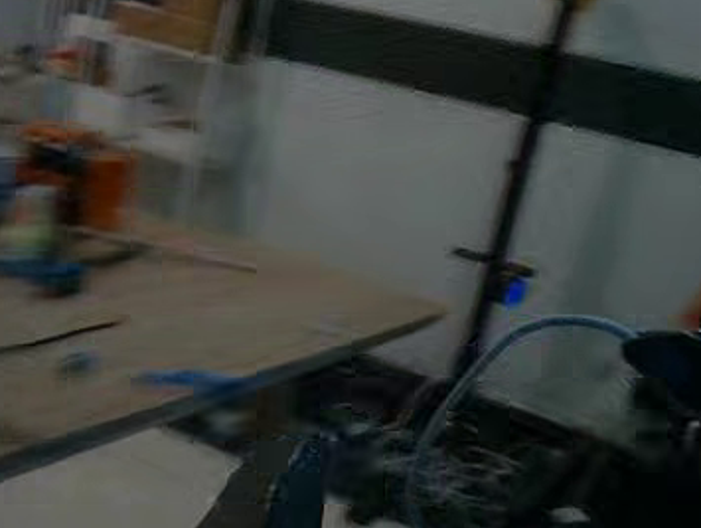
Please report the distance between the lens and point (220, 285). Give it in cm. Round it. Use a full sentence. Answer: The range from the camera to point (220, 285) is 85 centimeters.
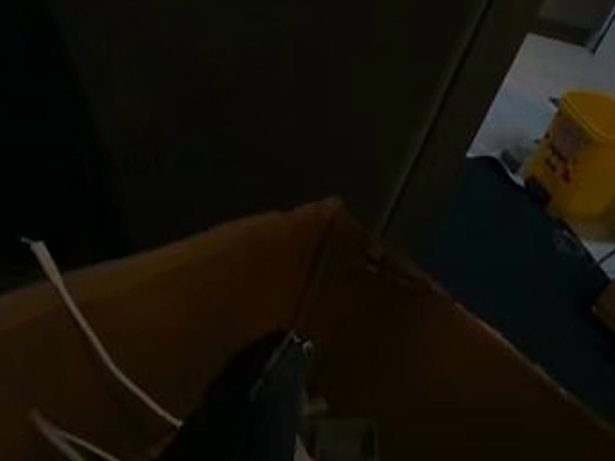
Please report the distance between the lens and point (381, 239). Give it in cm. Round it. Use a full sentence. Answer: The range from the camera to point (381, 239) is 55 centimeters.
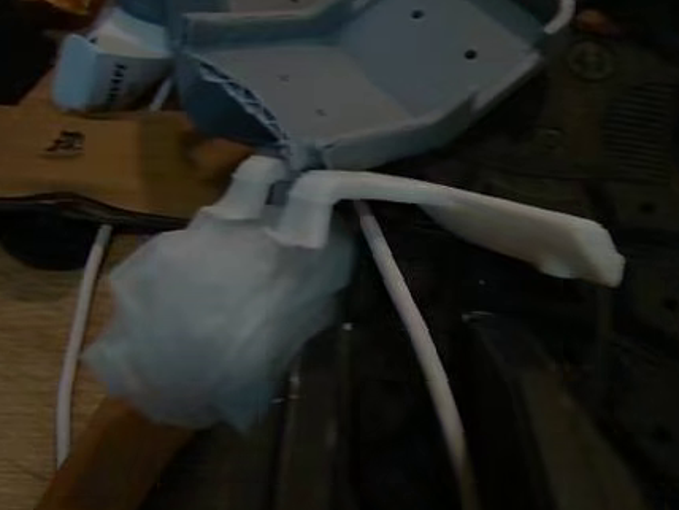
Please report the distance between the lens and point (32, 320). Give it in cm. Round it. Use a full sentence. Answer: The range from the camera to point (32, 320) is 17 centimeters.
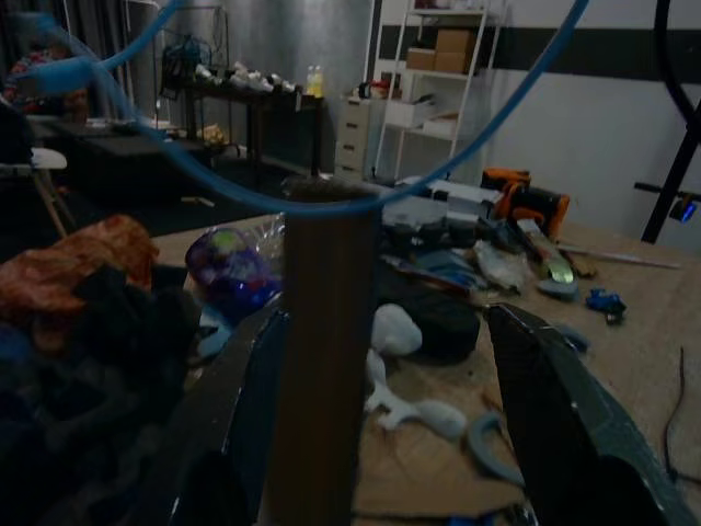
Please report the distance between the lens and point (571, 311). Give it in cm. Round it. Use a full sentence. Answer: The range from the camera to point (571, 311) is 55 centimeters.
